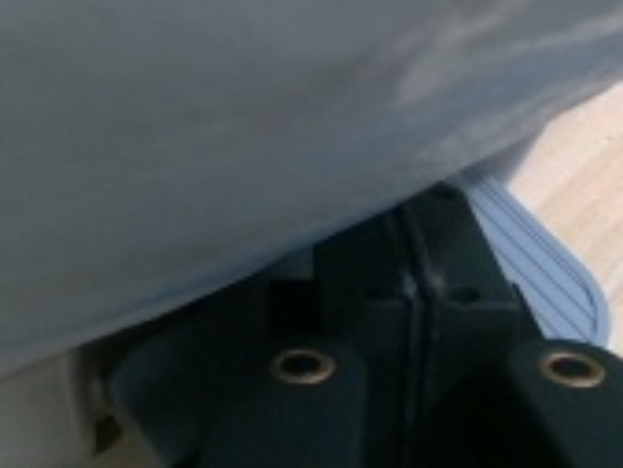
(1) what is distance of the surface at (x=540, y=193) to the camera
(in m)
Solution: 0.173m.
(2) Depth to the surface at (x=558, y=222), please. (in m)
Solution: 0.169m.
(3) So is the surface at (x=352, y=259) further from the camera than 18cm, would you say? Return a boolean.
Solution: False
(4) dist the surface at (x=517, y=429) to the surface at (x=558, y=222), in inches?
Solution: 4.3in.
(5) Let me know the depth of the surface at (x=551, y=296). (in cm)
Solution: 10.0cm.
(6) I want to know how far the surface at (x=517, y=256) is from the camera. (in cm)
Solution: 10.5cm.
